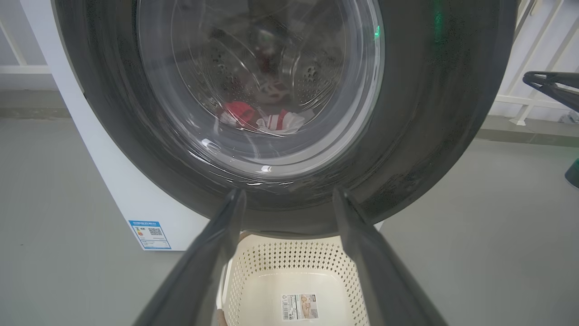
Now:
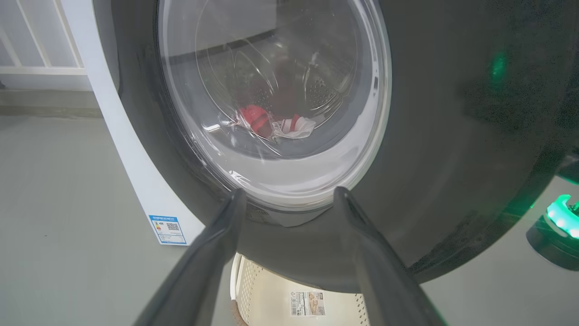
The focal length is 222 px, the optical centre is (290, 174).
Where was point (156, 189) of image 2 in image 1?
[135, 193]
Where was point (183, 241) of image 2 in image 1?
[168, 246]
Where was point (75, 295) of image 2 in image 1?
[52, 307]
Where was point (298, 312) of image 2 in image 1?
[290, 316]
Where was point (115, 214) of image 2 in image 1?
[95, 220]
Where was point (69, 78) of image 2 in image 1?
[46, 77]
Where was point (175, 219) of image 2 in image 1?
[157, 223]
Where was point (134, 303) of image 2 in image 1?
[115, 314]
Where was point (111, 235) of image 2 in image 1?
[91, 242]
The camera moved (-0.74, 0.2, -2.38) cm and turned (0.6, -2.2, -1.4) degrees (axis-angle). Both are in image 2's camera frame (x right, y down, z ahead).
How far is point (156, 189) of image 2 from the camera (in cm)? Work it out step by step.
Same point in image 1: (135, 193)
Lens distortion: small
Corrected for the turn = (135, 193) rotated by (-0.6, 2.2, 1.4) degrees = (147, 191)
Disparity in x = 147 − 156 = -9 px, too small to triangulate
Depth ≈ 48.4 cm
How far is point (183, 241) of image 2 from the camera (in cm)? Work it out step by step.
Same point in image 1: (168, 246)
Lens distortion: small
Corrected for the turn = (168, 246) rotated by (-0.6, 2.2, 1.4) degrees = (177, 244)
Disparity in x = 177 − 183 = -6 px, too small to triangulate
Depth ≈ 59.9 cm
